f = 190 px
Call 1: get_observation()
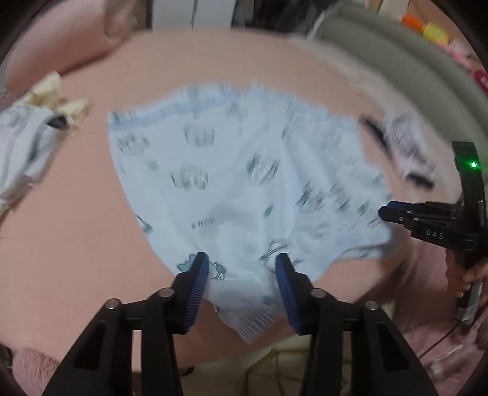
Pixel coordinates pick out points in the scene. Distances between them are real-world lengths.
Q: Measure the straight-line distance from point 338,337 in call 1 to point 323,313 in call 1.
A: Around 0.6 in, point to point.
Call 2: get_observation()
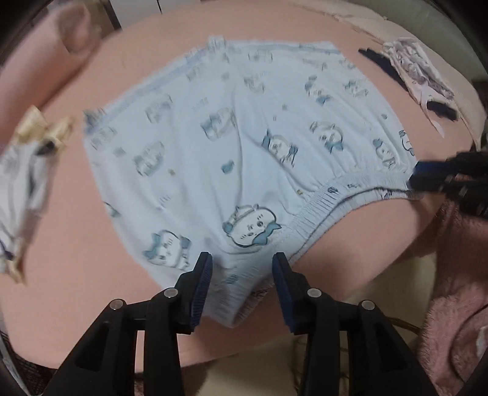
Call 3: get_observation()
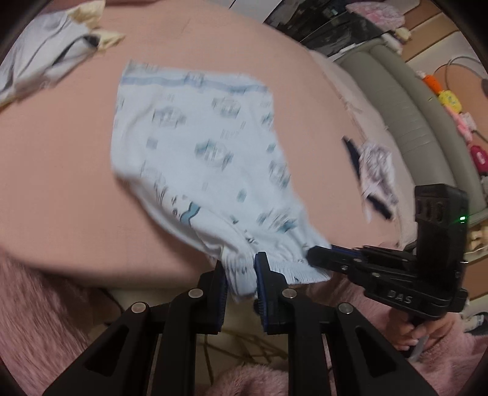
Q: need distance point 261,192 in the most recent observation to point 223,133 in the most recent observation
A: Just about 3.2 in.
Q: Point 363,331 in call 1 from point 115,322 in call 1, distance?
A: About 4.0 in, straight-line.
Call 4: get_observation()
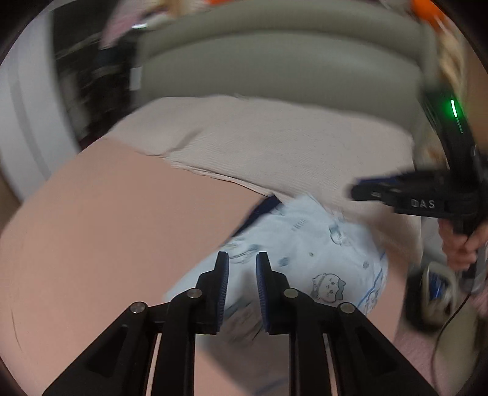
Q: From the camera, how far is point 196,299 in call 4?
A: Roughly 3.0 in from the viewpoint.
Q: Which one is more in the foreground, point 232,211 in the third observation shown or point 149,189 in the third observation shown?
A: point 149,189 in the third observation shown
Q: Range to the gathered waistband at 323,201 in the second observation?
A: It's about 4.8 in away.
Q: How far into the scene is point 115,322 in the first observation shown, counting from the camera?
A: Around 2.1 in.
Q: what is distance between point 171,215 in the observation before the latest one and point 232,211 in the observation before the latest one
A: They're about 2.3 in apart.
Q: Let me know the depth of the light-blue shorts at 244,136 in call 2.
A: The depth is 5.7 in.
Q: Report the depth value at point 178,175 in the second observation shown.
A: About 5.6 in from the camera.
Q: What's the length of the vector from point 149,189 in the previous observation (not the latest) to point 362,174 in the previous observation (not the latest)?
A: Looks like 18.2 in.
